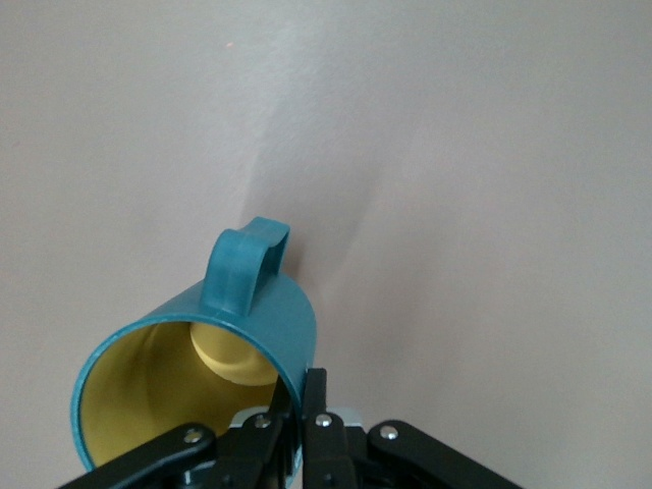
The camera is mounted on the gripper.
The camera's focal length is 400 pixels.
Tell me the distance between the surface at 301,396 and the cup located at 260,316. [millimeters] Leave out the unit. If it isn't there, say "n/a".
33
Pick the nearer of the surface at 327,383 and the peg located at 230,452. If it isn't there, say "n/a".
n/a
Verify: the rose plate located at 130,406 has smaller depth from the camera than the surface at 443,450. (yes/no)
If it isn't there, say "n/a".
n/a
